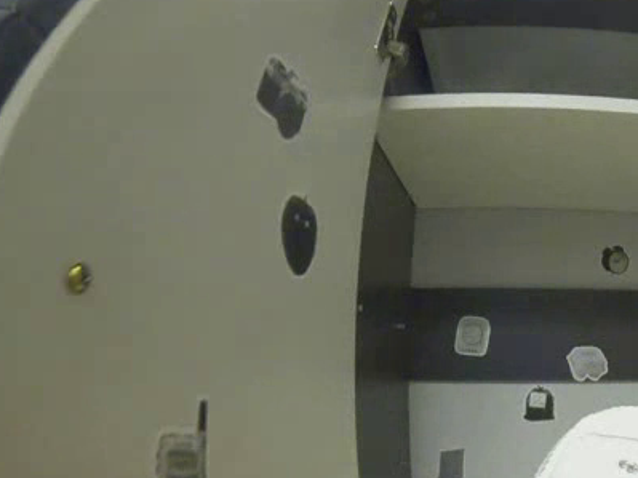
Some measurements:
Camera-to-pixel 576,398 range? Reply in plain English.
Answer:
Pixel 576,398 lies at roughly 439 millimeters from the camera.
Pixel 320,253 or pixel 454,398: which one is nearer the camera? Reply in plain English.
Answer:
Of pixel 454,398 and pixel 320,253, the one nearer the lens is pixel 320,253.
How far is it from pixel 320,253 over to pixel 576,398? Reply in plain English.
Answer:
Taking depth into account, pixel 320,253 and pixel 576,398 are 365 millimeters apart.
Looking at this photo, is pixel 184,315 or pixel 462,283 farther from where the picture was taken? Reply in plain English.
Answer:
Depth comparison of pixel 184,315 and pixel 462,283: the farther is pixel 462,283.
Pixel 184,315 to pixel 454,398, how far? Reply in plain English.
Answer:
Pixel 184,315 and pixel 454,398 sit about 415 millimeters from each other.
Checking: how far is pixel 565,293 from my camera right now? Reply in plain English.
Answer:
The camera sees pixel 565,293 at a depth of 471 millimeters.
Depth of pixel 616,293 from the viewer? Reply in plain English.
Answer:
Pixel 616,293 lies at roughly 452 millimeters from the camera.
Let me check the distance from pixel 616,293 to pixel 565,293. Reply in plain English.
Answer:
Straight-line distance, pixel 616,293 to pixel 565,293: 55 millimeters.
